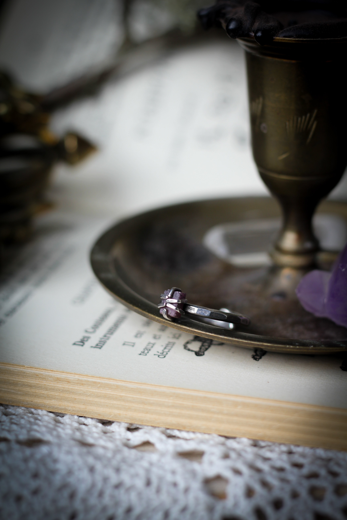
Input: Estimate the actual length of the silver ring at (x=182, y=307). Use inches.
Output: 1
